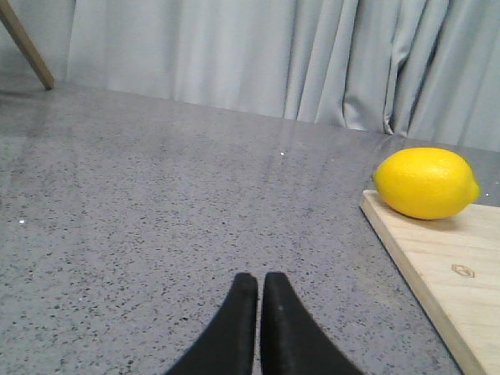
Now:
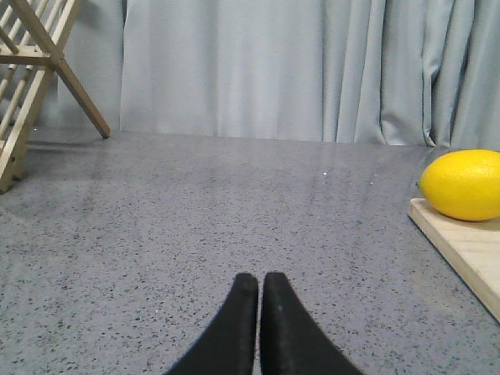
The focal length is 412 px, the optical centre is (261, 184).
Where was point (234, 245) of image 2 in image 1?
[177, 226]
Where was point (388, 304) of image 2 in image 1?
[329, 302]
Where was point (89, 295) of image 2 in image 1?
[4, 275]
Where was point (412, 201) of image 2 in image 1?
[365, 193]
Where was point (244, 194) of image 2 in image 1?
[195, 168]
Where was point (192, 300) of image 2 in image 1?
[122, 288]
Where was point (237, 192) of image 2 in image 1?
[188, 166]
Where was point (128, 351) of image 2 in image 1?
[41, 345]
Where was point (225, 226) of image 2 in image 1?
[169, 204]
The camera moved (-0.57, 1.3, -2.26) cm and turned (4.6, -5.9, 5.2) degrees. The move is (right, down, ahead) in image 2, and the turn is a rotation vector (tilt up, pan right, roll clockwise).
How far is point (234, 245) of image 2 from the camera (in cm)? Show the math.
Match in image 1: (177, 226)
Lens distortion: small
Without the rotation = (177, 226) rotated by (-4.6, 5.9, -5.2) degrees = (225, 264)
Parallax in y = 264 - 245 = 19 px
Pixels from centre = 264 - 184 = 80 px
Depth = (focal length * move down - pixels from centre * move ahead) / parallax = (412 * 1.3 - 80 * (-2.26)) / 19 = (535.6 - (-180.8)) / 19 = 716.4 / 19 = 37.7 cm
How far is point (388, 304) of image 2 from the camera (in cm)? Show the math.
Match in image 1: (329, 302)
Lens distortion: small
Without the rotation = (329, 302) rotated by (-4.6, 5.9, -5.2) degrees = (389, 333)
Parallax in y = 333 - 304 = 29 px
Pixels from centre = 333 - 184 = 149 px
Depth = (focal length * move down - pixels from centre * move ahead) / parallax = (412 * 1.3 - 149 * (-2.26)) / 29 = (535.6 - (-336.74)) / 29 = 872.34 / 29 = 30.1 cm
